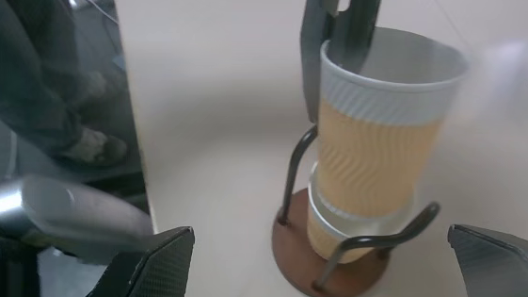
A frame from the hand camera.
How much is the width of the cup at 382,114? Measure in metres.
0.056

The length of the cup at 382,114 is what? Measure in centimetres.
10.0

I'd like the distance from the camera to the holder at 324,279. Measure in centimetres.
29.3

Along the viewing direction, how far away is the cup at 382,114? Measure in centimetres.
15.8

